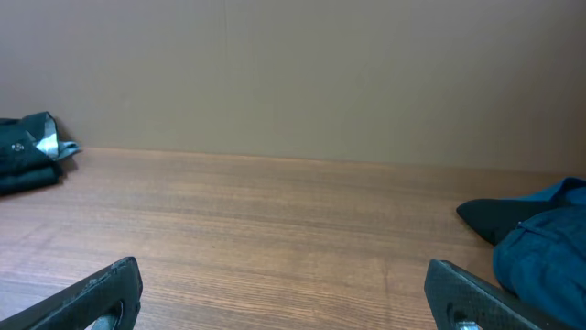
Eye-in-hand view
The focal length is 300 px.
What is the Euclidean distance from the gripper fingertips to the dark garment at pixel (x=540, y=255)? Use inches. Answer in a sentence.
The distance from the fingertips to the dark garment at pixel (x=540, y=255) is 12.7 in.
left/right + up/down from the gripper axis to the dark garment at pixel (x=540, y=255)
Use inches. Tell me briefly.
It's 9.8 in right and 5.2 in down.
